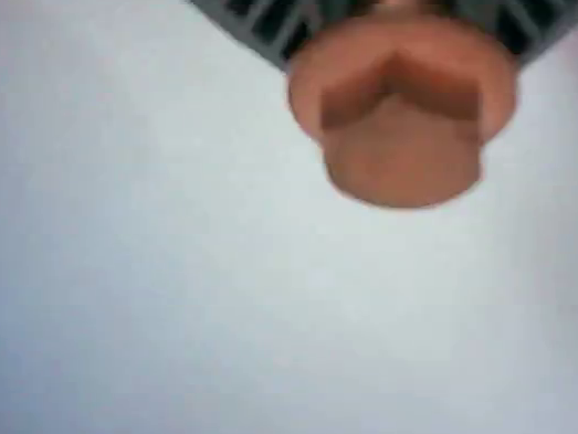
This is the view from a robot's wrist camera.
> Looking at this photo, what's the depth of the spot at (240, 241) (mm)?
167
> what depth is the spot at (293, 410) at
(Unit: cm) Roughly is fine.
21
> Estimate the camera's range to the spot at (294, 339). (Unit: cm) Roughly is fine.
19
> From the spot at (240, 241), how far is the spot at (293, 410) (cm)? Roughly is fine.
9
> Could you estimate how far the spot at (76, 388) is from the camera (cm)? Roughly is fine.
20
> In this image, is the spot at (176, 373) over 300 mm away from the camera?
no
